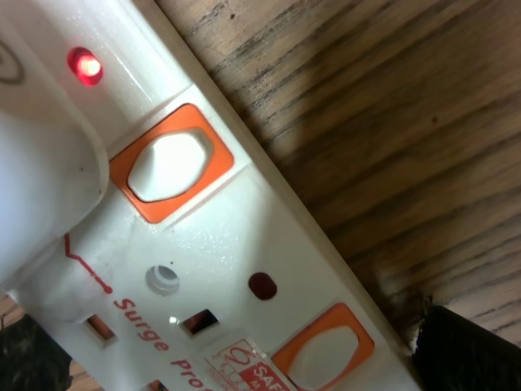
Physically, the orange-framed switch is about 0.022 m in length.
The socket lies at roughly 0.074 m from the camera.
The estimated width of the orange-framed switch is 0.015 m.
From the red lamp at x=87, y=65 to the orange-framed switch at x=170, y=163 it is 0.023 m.
